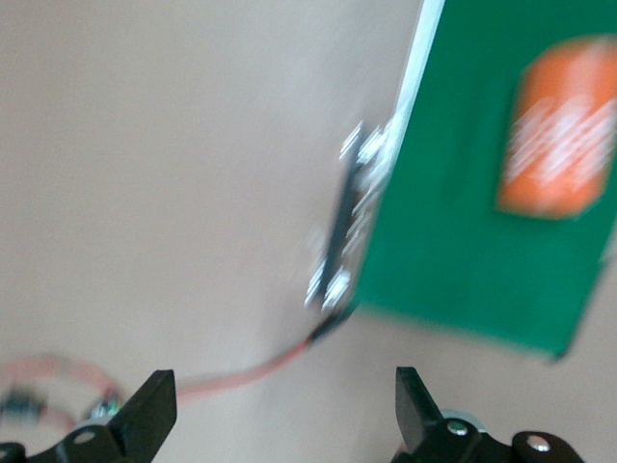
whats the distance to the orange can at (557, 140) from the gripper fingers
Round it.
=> Close to 8 in.
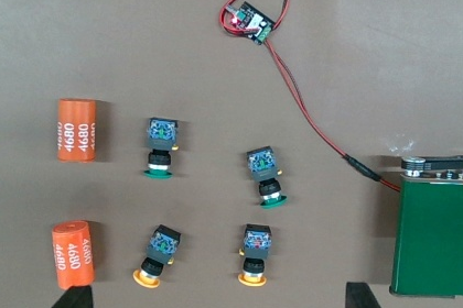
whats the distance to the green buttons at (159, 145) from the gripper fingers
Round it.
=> Close to 16 in.
